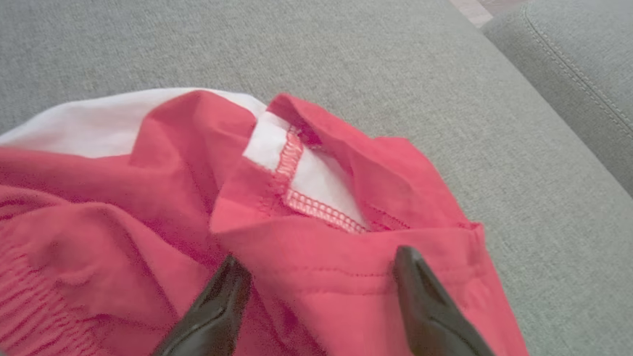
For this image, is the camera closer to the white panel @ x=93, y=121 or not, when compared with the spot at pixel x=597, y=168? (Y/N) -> Y
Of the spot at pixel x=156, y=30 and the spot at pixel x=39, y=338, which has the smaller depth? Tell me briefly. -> the spot at pixel x=39, y=338
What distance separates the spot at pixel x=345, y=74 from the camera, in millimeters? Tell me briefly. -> Depth: 217 millimetres.
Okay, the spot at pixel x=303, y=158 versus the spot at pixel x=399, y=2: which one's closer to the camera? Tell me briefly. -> It looks like the spot at pixel x=303, y=158 is nearer.
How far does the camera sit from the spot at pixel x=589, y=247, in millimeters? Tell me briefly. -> The spot at pixel x=589, y=247 sits about 186 millimetres away.
